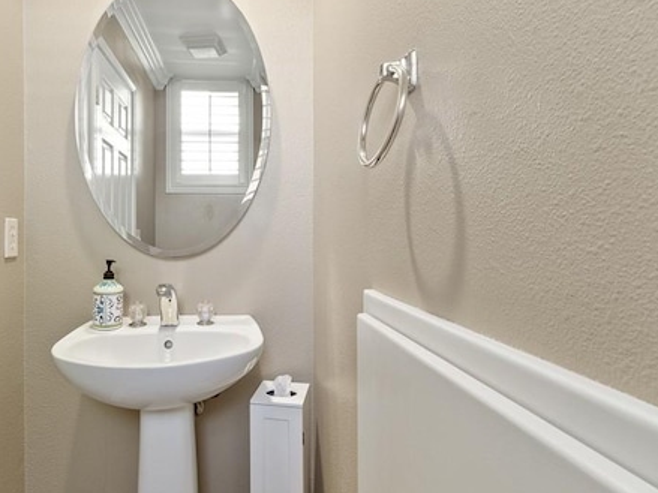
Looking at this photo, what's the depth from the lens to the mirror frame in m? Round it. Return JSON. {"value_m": 1.5}
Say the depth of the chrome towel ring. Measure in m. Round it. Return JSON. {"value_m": 0.7}
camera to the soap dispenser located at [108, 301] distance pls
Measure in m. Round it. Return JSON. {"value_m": 1.3}
